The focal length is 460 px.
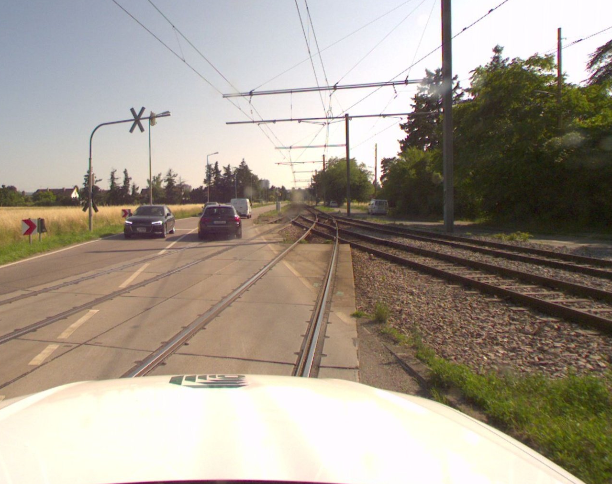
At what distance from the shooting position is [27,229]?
13.5 m

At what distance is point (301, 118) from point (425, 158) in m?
26.3

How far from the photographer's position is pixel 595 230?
27.3m

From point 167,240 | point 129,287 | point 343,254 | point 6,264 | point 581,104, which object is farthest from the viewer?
point 581,104

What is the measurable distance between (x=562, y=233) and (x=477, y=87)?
11.5m

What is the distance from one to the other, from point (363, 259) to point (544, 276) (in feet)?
12.7

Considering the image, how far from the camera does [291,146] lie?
1978 inches

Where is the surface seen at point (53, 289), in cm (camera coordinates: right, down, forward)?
(-457, 89, 771)

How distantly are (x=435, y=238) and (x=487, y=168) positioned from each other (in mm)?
14850

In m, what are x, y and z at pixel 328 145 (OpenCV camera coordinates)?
(1.82, -10.18, 50.31)

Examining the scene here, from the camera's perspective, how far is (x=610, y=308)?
844 centimetres

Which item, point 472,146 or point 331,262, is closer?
point 331,262

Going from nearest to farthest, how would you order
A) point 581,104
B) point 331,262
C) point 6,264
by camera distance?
point 6,264
point 331,262
point 581,104

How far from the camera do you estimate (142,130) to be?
20.3 metres

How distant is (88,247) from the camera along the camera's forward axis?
48.5 feet

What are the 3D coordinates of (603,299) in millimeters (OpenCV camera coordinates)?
(4677, 876, 9078)

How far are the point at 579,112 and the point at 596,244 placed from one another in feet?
46.8

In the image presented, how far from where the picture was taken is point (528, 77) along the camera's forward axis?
29.8 m

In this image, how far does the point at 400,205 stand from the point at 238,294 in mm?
52920

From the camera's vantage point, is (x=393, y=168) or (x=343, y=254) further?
(x=393, y=168)

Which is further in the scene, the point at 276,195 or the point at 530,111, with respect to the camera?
the point at 276,195

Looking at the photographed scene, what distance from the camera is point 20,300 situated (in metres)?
6.67

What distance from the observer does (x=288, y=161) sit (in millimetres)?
50388
